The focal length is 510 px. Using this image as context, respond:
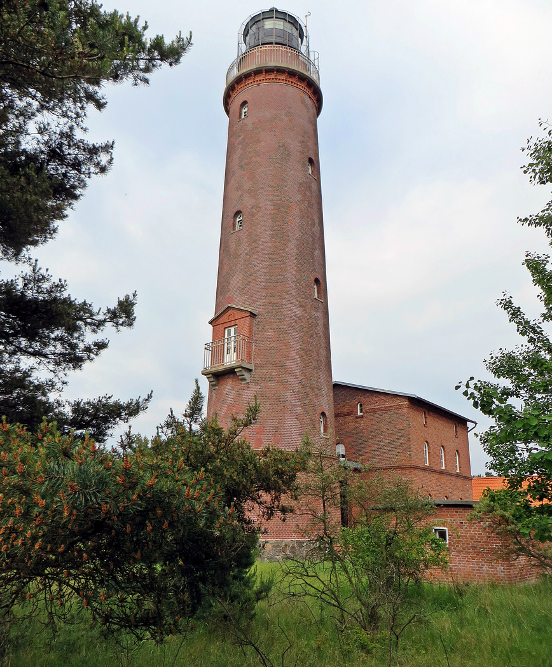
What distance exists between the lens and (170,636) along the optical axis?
280 inches

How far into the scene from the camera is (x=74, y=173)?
958 cm

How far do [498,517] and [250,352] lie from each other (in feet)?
30.3

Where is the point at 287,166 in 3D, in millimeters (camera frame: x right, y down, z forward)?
(451, -6356, 19518)

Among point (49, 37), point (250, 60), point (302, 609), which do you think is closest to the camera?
point (49, 37)

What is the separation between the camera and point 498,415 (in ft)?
18.6

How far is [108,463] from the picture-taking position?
155 inches

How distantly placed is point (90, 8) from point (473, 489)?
3509 cm

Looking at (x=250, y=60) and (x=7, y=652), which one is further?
(x=250, y=60)

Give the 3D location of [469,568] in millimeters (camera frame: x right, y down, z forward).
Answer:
(4482, 5449, 11849)

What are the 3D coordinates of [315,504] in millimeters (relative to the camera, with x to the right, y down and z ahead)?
(1106, 4754, 14202)

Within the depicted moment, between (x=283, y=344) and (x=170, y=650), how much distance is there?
1156 cm

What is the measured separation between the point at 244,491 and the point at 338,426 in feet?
60.1

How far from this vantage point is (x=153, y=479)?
3973mm

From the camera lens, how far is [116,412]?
380 inches

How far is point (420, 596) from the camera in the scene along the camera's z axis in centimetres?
982

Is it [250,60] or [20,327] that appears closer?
[20,327]

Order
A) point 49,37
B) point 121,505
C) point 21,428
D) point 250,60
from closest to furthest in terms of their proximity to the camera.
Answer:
point 121,505 < point 21,428 < point 49,37 < point 250,60

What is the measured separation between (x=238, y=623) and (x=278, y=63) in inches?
794

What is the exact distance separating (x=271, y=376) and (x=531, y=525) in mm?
11810

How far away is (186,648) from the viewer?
6659mm

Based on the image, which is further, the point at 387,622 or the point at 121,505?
the point at 387,622

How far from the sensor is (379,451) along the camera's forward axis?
22.5 meters
